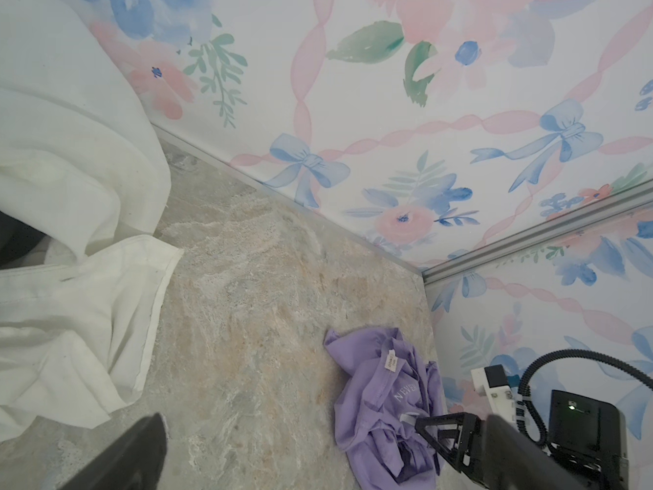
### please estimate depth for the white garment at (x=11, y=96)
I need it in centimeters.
23.5 centimeters.

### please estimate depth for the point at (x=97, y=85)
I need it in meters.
0.318 meters.

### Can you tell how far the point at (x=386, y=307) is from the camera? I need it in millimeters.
675 millimeters.

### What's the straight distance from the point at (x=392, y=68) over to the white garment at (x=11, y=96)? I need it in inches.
14.8 inches.

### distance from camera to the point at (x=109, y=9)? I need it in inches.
13.2 inches.

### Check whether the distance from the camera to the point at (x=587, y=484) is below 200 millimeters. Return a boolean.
False

